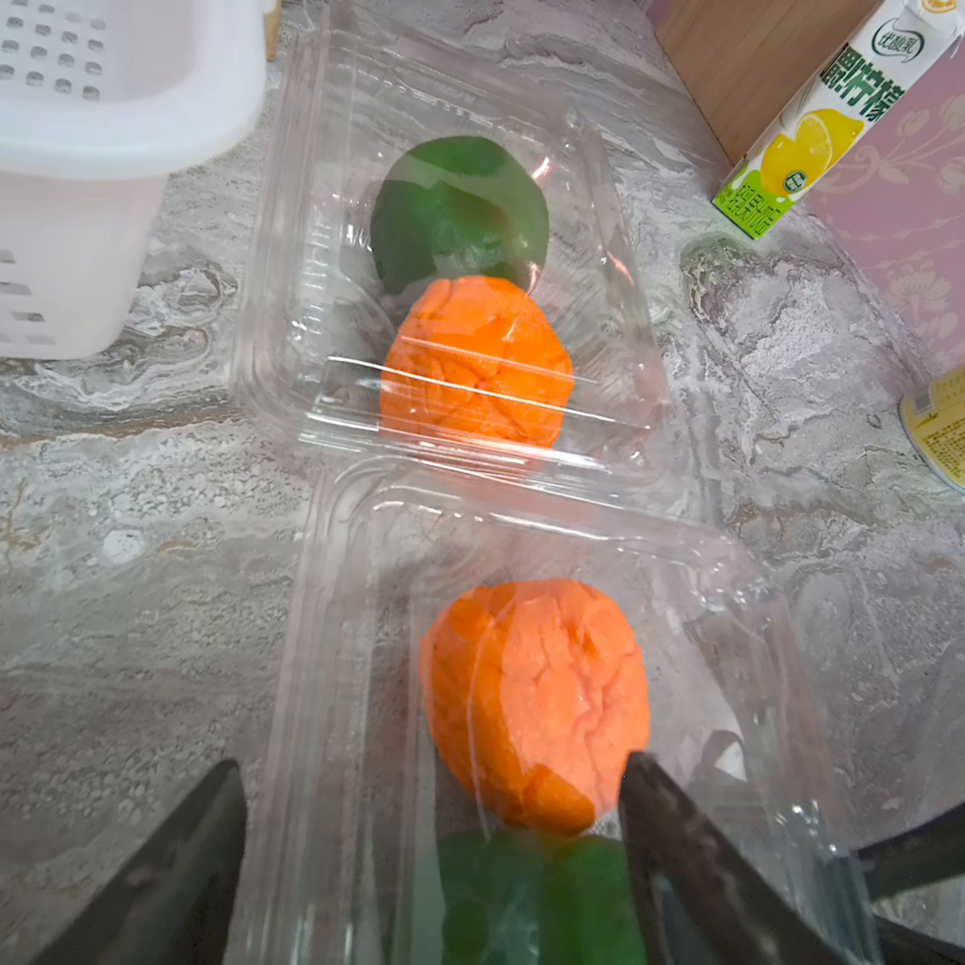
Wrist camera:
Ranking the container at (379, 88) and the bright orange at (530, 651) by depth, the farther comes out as the container.
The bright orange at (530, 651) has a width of 5.9 cm.
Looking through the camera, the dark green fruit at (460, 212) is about 20.0 cm away.
